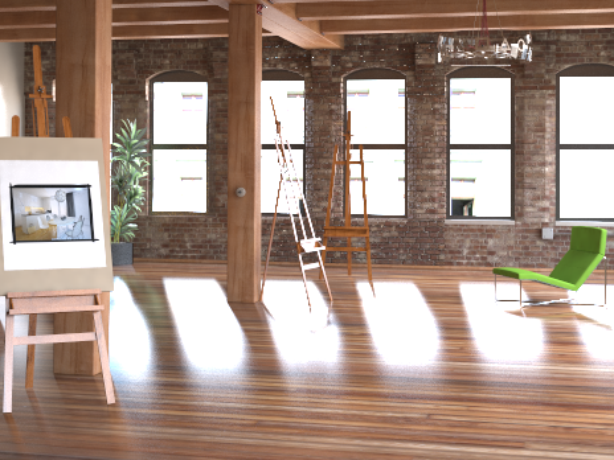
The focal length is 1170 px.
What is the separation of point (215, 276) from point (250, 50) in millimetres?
3904

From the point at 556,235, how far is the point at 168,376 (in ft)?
31.1

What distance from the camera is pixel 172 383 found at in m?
7.54

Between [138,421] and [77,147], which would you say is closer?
[138,421]

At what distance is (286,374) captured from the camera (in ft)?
26.1

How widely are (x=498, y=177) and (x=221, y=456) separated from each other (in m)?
11.4

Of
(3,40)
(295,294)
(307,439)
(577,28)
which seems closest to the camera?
(307,439)

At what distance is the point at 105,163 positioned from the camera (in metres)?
7.89

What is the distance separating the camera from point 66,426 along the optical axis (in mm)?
6277

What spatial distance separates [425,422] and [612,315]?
540 cm

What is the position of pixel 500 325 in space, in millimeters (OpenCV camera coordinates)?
(1709, 841, 10564)

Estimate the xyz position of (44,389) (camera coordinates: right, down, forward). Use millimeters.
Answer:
(-1636, 990, 7301)

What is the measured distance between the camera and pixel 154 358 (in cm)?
851

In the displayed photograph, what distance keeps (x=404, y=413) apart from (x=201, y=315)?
4574 mm

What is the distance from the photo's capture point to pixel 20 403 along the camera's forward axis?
685 cm

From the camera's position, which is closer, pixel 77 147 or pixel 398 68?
pixel 77 147

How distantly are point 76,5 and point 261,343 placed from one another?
3143 millimetres

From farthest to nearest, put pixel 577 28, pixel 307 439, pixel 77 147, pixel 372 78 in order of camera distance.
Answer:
1. pixel 372 78
2. pixel 577 28
3. pixel 77 147
4. pixel 307 439

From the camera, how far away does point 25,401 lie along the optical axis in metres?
6.92

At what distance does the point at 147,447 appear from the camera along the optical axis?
5838 millimetres

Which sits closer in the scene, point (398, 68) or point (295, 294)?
point (295, 294)

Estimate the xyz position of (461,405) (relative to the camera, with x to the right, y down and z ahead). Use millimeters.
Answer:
(898, 1021, 7010)

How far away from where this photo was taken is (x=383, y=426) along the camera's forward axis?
6406 mm
